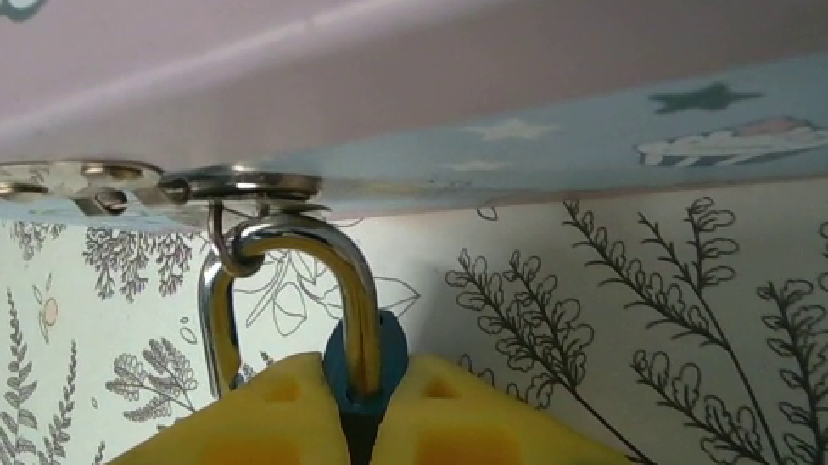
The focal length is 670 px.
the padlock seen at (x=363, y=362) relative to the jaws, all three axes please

0.00 m right, 0.01 m up and 0.00 m back from the fingertips.

